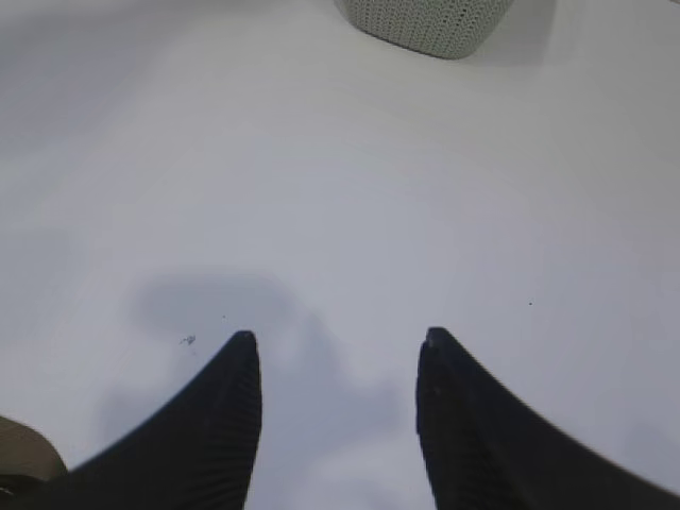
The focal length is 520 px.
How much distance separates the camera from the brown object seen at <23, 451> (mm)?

275 millimetres.

